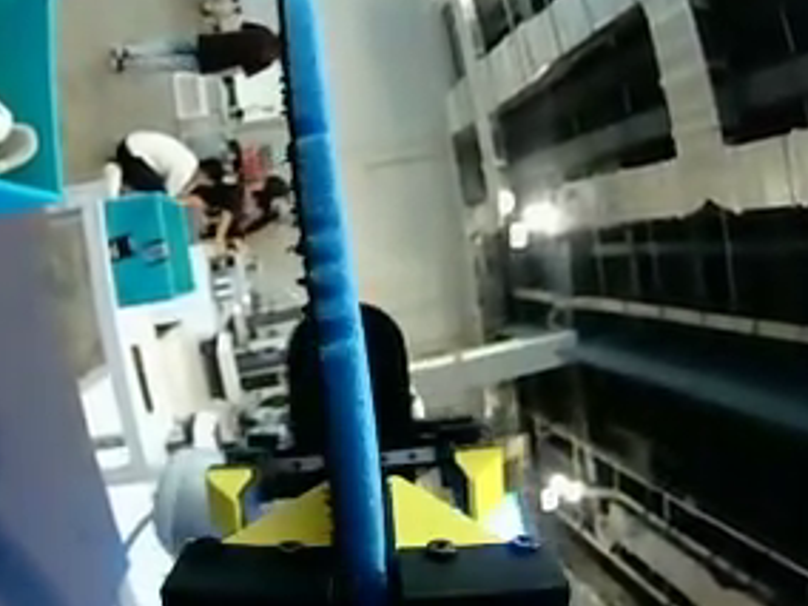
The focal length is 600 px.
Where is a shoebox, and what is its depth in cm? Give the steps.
Position in the image: (149, 234)
Opposite edges: (143, 194), (157, 304)
Size in pixels = sqrt((157 - 143)^2 + (304 - 194)^2) = 111 px
Actual size ≈ 28.9 cm
Depth = focal length * actual size / size in pixels = 600 * 28.9 / 111 = 156.2 cm
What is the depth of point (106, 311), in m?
1.38
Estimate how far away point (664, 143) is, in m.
6.46
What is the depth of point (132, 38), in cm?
538.6
